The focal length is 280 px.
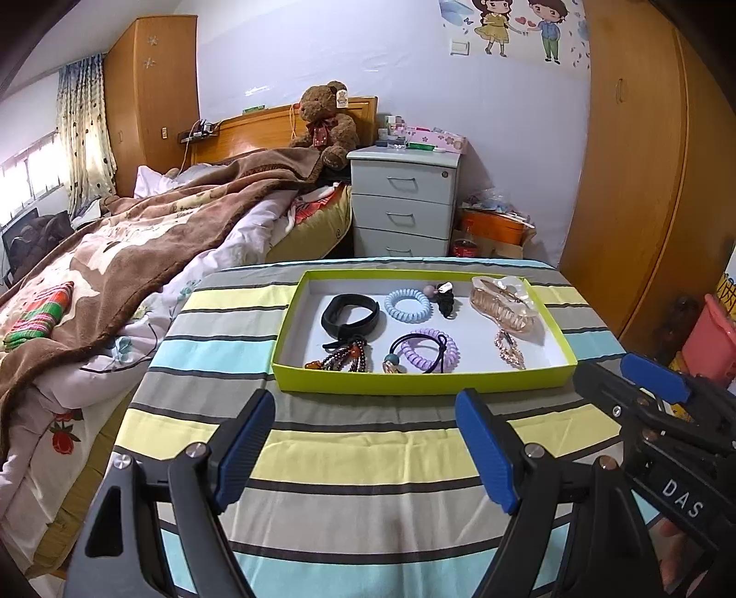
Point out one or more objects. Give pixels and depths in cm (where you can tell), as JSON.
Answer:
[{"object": "gold rhinestone clip", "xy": [508, 350], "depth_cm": 26.2}, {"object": "teddy bear", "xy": [327, 124], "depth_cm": 100.3}, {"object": "wooden wardrobe", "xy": [644, 184]}, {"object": "cloth-covered table", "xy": [368, 483], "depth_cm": 17.3}, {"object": "dark bead bracelet", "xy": [343, 359]}, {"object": "black hair tie", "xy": [445, 299]}]

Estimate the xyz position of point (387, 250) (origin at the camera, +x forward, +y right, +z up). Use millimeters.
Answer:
(1120, 96, 269)

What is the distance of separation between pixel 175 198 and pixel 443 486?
4.633 ft

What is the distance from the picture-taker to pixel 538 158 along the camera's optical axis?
1011 millimetres

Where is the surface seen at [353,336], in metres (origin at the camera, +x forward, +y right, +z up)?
(0.262, -0.010, -0.019)

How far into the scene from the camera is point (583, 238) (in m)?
0.928

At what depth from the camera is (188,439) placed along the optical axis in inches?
7.48

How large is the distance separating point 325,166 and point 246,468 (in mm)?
1165

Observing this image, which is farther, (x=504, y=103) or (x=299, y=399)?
(x=504, y=103)

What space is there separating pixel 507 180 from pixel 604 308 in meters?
0.791

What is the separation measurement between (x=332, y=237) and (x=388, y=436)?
0.906 metres

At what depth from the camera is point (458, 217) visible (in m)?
1.180

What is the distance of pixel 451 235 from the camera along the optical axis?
1.097 metres

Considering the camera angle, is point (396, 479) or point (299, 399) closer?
point (396, 479)

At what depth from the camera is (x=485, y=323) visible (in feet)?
0.984

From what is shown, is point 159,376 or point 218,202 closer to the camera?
point 159,376

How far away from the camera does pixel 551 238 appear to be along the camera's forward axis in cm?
120.9

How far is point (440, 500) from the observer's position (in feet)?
0.527
